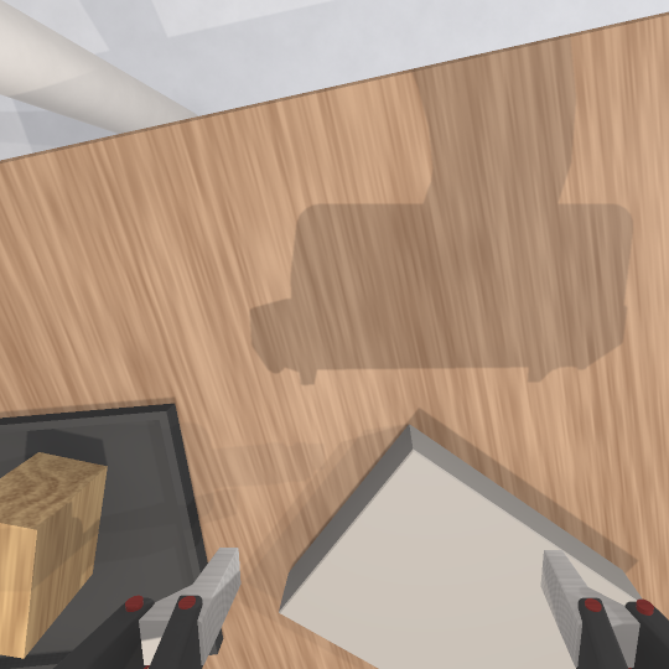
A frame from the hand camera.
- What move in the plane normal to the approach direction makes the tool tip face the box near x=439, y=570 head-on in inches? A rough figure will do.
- 1 inch to the right / 3 inches down
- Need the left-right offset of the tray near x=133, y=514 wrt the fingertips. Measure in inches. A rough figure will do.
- 6 inches to the left
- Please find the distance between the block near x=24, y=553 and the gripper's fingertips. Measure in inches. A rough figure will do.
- 7 inches
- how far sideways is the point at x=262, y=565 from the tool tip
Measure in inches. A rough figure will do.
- 3 inches to the left
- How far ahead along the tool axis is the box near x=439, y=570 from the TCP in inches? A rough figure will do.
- 3 inches
